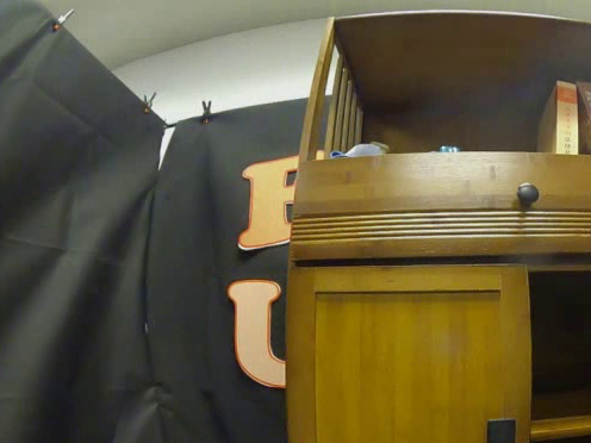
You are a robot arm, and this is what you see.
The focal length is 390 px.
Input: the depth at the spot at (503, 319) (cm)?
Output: 34.8
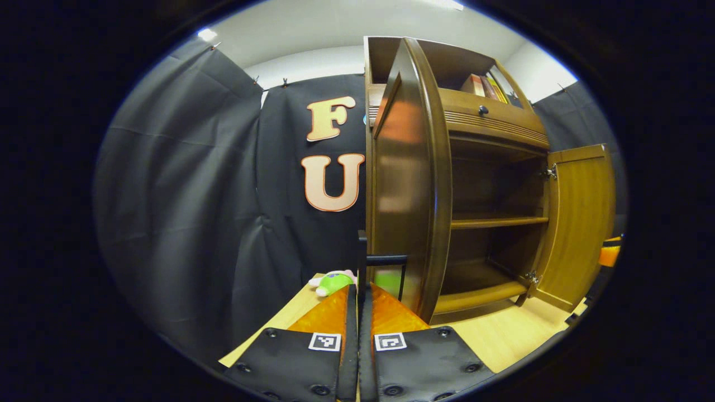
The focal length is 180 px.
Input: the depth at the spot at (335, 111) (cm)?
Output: 82.3
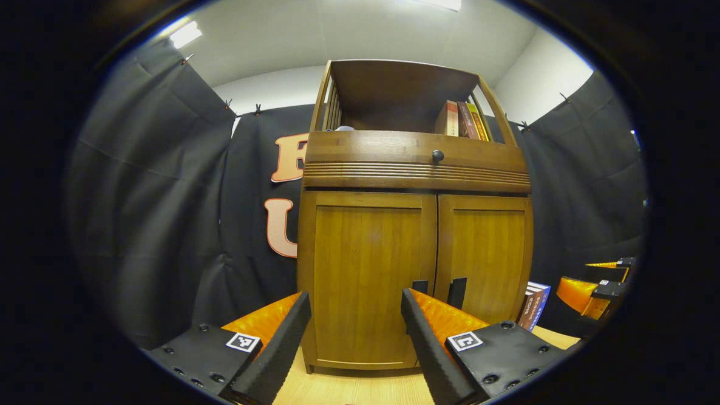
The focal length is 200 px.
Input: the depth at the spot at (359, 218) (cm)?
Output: 40.4
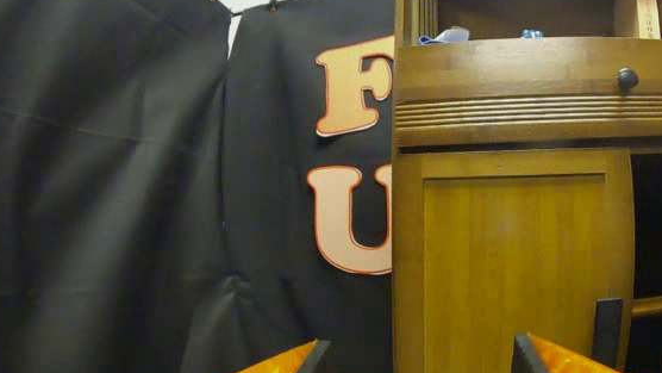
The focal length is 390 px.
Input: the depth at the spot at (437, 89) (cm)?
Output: 42.9
